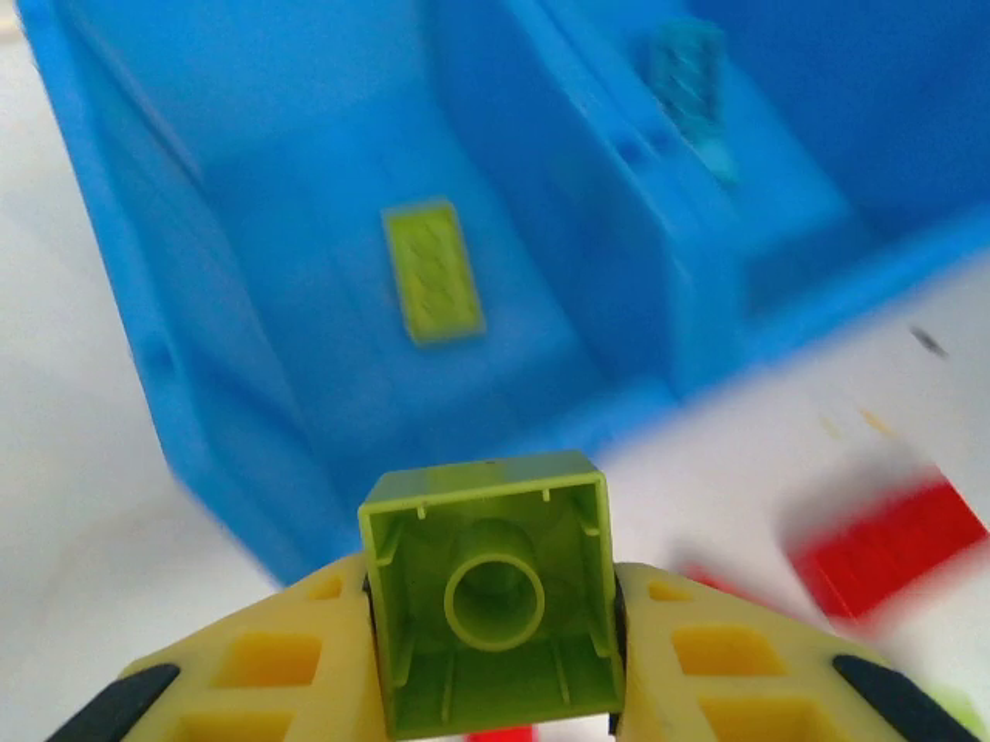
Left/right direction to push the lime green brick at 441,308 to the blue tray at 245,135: left.
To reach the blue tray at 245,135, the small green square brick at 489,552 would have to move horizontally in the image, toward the left.
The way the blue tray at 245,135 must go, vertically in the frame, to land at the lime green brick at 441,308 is down.
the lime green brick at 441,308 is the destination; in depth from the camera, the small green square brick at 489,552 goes farther
